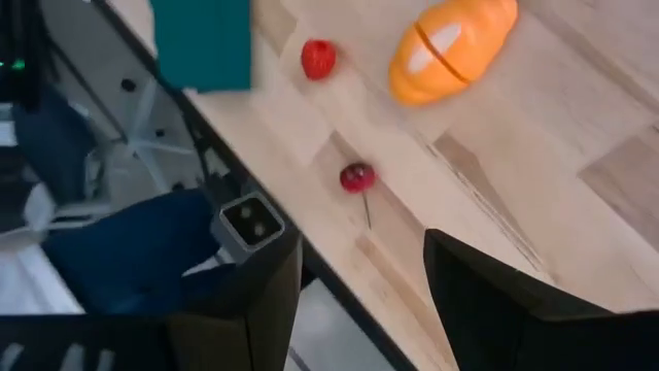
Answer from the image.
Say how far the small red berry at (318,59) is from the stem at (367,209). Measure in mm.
109
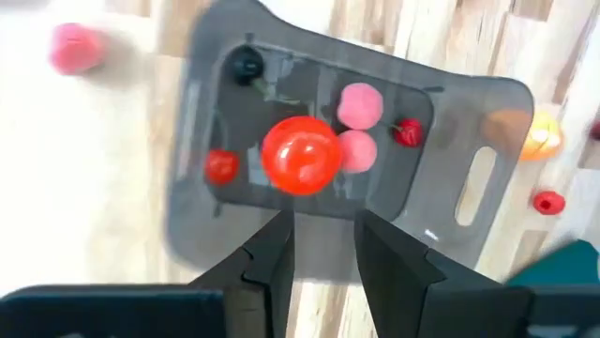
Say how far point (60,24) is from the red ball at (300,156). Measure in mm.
173
